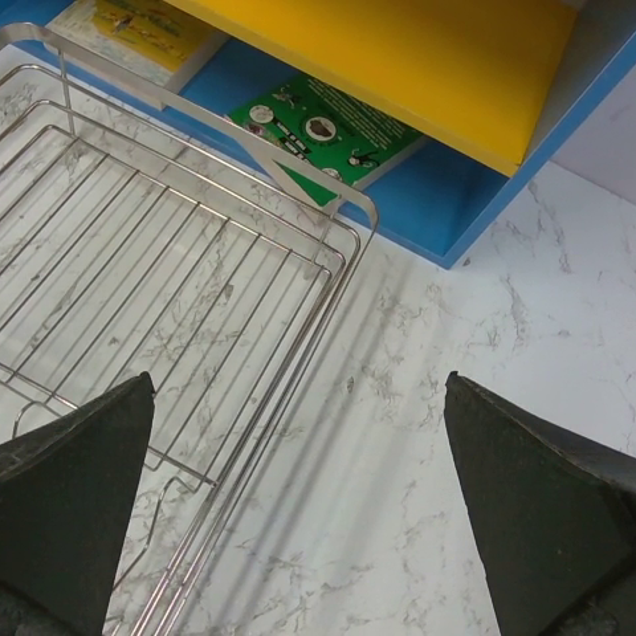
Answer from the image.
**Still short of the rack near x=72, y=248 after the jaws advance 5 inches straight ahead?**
yes

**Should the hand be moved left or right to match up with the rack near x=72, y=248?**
Should be left.

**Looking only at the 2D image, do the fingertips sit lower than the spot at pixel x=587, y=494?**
No.

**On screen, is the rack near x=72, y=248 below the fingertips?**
No.

